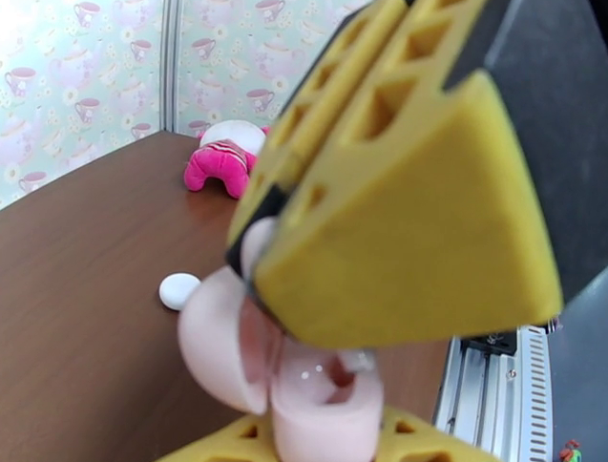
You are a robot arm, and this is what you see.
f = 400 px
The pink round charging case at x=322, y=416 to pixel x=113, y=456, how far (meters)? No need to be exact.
0.29

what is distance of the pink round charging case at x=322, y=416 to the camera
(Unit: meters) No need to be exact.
0.06

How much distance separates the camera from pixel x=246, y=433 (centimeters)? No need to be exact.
8

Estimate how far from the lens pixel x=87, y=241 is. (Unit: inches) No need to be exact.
19

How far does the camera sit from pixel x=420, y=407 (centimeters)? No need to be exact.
33

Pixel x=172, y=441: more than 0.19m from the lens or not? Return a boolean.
true

